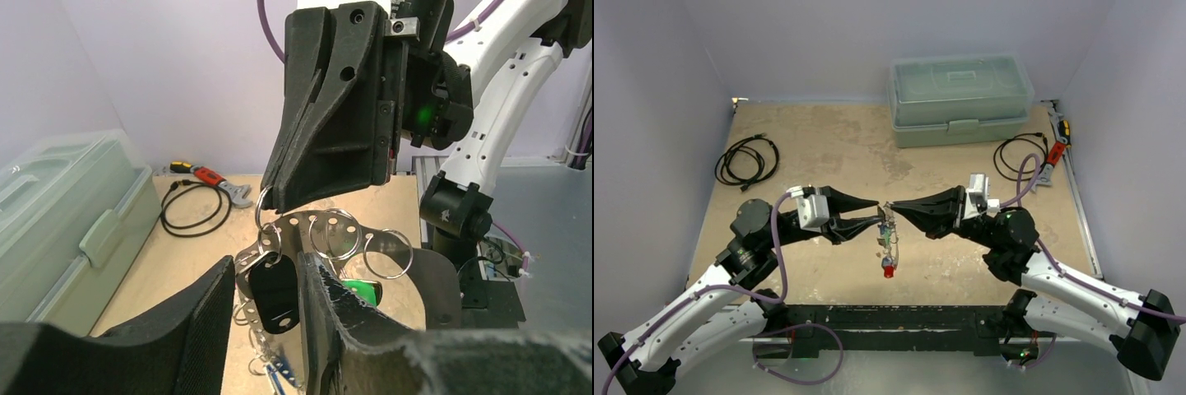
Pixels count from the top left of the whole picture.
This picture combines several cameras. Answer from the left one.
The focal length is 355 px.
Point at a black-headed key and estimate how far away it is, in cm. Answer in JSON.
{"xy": [273, 291], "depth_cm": 15.0}
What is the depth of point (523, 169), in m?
0.70
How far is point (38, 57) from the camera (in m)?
0.71
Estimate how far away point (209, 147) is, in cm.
91.4
